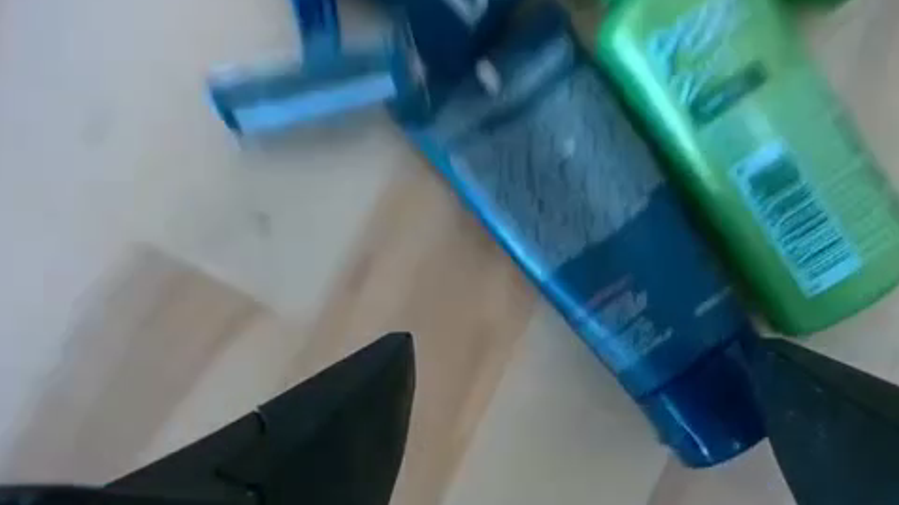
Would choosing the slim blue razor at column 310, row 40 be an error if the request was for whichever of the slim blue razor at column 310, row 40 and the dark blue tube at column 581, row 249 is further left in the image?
No
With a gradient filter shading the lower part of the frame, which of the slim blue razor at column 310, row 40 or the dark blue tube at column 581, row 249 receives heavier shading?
The dark blue tube
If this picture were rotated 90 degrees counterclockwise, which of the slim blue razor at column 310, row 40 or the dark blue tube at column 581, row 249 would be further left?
The slim blue razor
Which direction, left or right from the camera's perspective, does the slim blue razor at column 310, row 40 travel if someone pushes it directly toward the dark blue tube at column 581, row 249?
Right
